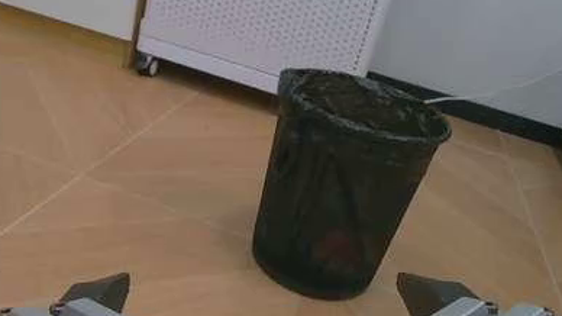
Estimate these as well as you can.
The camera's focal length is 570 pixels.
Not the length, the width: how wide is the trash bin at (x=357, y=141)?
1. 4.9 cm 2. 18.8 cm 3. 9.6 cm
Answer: 2.
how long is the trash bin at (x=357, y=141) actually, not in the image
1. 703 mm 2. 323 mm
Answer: 2.
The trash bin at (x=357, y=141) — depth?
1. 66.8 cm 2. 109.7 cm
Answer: 1.
